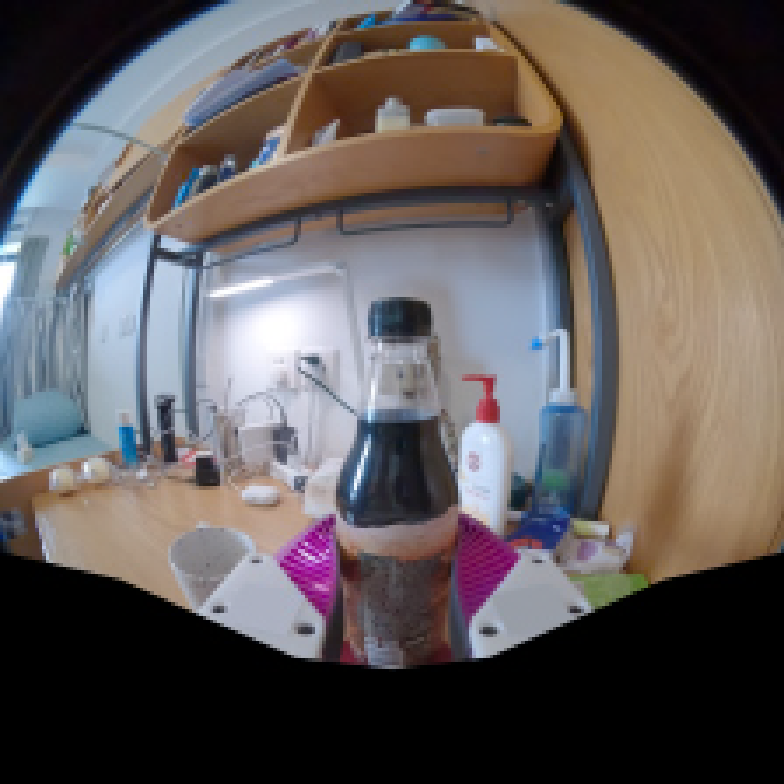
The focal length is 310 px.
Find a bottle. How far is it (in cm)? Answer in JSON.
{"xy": [397, 495], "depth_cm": 9.3}
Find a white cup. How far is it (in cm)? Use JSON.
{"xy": [204, 558], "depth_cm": 20.8}
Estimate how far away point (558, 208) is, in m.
0.39
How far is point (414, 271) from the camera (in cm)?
57.5
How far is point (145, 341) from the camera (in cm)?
52.9
